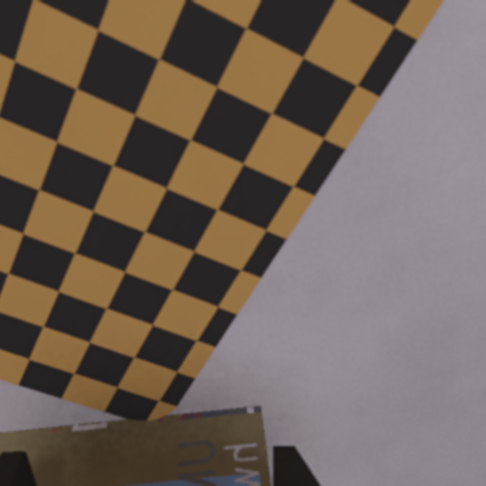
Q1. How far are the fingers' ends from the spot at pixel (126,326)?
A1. 3.6 centimetres.

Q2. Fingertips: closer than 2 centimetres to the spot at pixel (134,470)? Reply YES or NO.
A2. NO.

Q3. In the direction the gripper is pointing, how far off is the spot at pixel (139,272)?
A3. 3.2 centimetres.

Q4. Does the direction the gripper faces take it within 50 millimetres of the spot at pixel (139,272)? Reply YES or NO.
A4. YES.

